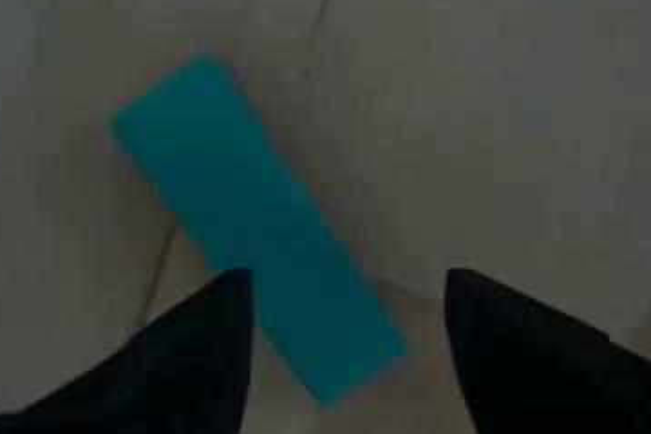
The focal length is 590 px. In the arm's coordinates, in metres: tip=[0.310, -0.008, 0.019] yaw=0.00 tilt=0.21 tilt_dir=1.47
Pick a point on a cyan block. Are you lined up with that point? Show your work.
Cyan block: at (255, 226)
Where the gripper would land: (345, 273)
Offset right in the picture ~ -0.018 m
Offset up in the picture ~ 0.010 m
Picture right, in the arm's axes = (cos(yaw), sin(yaw)) = (cos(0.00), sin(0.00)) = (1.000, 0.000)
Picture up, in the arm's axes = (-sin(yaw), cos(yaw)) = (0.000, 1.000)
Move = offset right * picture right + offset up * picture up = -0.018 * (1.000, 0.000) + 0.010 * (0.000, 1.000) = (-0.018, 0.010) m
Target = tip + move = (0.310, -0.008) + (-0.018, 0.010) = (0.292, 0.002) m
Length of the move = sqrt((-0.018)**2 + 0.010**2) = 0.021 m
Lined up (within 0.02 m)? 0.021 >= 0.02, so no
